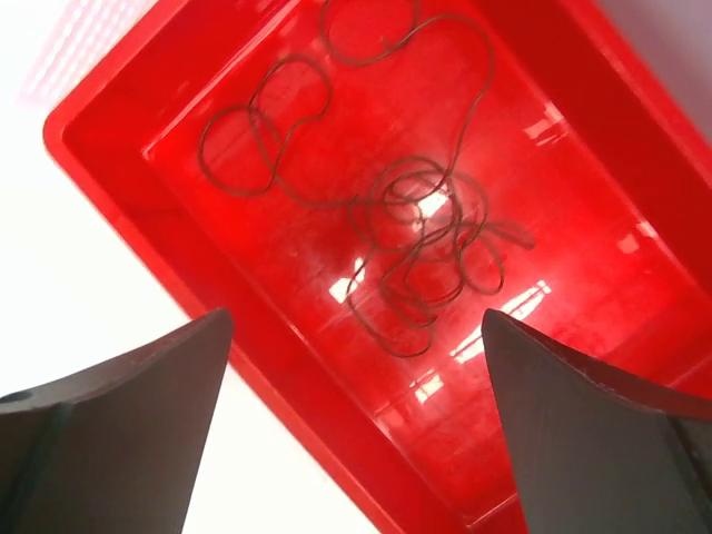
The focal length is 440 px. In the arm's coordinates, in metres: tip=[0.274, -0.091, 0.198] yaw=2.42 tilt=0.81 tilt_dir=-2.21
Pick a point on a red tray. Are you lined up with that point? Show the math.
Red tray: pixel (580, 149)
Going straight down, the gripper lands at: (380, 272)
Gap right in the picture ≈ 0.145 m
Gap up in the picture ≈ 0.090 m
Picture right, in the arm's axes = (cos(yaw), sin(yaw)) = (cos(2.42), sin(2.42)) = (-0.751, 0.661)
Picture up, in the arm's axes = (-sin(yaw), cos(yaw)) = (-0.661, -0.751)
Move = gap right × picture right + gap up × picture up = 0.145 × (-0.751, 0.661) + 0.090 × (-0.661, -0.751) = (-0.168, 0.028) m
New position = tip + move = (0.274, -0.091) + (-0.168, 0.028) = (0.106, -0.063) m
Distance to move = √((-0.168)² + 0.028²) = 0.170 m
Lined up (within 0.02 m)? 0.170 ≥ 0.02, so no
